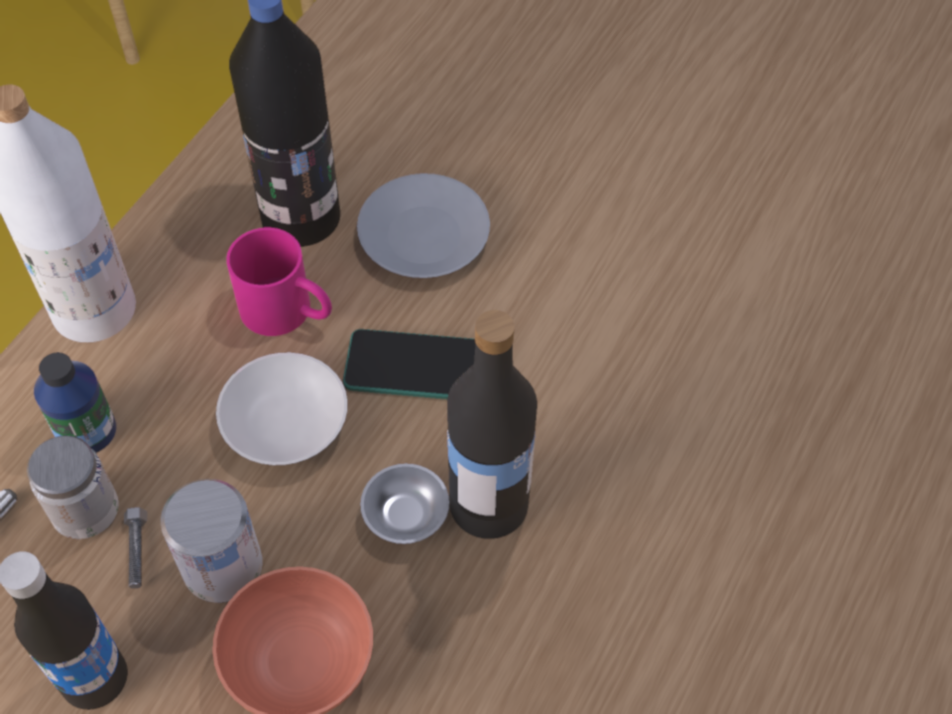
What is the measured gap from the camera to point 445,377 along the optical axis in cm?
132.3

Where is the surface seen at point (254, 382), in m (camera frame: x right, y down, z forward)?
(-0.222, 0.025, 1.311)

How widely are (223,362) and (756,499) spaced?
550mm

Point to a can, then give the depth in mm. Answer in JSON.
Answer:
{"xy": [211, 538], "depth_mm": 1114}

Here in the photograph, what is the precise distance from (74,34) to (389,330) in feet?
5.758

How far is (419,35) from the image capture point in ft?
5.253

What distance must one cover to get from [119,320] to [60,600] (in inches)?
16.07

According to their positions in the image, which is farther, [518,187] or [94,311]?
[518,187]

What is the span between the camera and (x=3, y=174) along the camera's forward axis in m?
1.151

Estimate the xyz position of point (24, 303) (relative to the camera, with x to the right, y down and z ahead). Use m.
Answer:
(-0.833, -0.098, 2.414)

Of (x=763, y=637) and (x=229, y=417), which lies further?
(x=229, y=417)

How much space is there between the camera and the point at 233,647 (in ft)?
3.782

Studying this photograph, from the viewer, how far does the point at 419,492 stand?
49.41 inches

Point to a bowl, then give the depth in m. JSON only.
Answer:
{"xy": [405, 503], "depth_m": 1.251}

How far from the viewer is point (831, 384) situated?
1331mm

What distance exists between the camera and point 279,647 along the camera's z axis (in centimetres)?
117.2

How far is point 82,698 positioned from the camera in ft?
3.673

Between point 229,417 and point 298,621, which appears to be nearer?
point 298,621

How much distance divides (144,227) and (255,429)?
29.5cm
